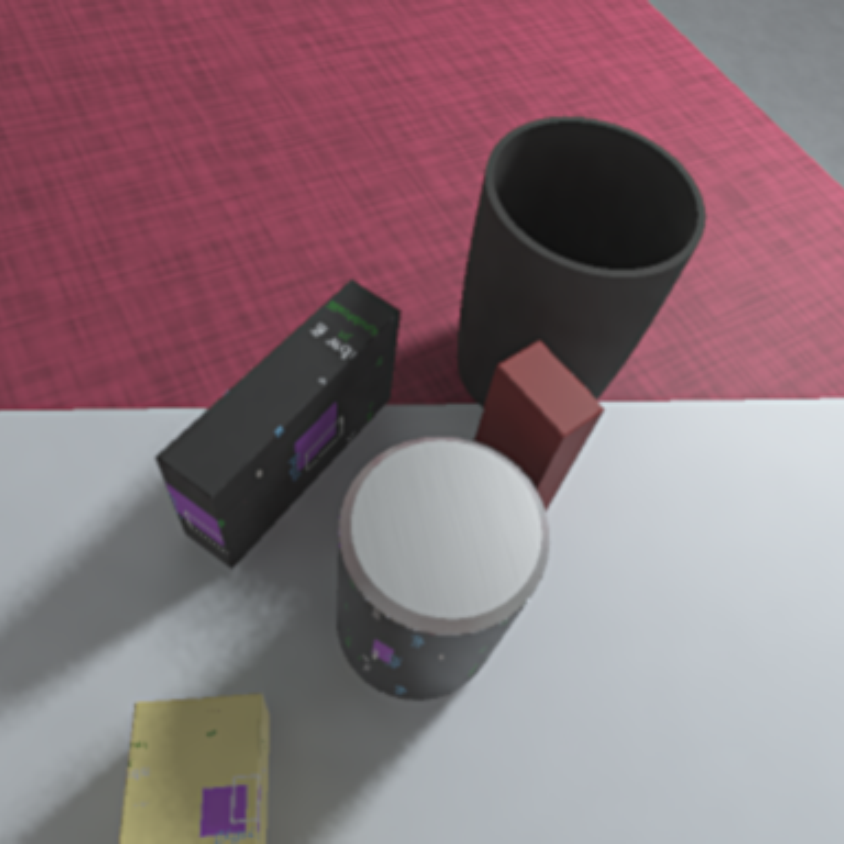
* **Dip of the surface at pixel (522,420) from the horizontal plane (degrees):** 90°
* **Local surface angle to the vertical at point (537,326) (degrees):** 1°
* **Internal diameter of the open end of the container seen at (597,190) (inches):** 4 inches
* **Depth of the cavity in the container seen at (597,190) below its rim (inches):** 5 inches
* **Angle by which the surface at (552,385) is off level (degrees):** 0°
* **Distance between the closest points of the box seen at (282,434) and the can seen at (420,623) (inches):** 2 inches
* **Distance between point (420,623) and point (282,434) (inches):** 4 inches
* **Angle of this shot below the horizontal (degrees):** 58°
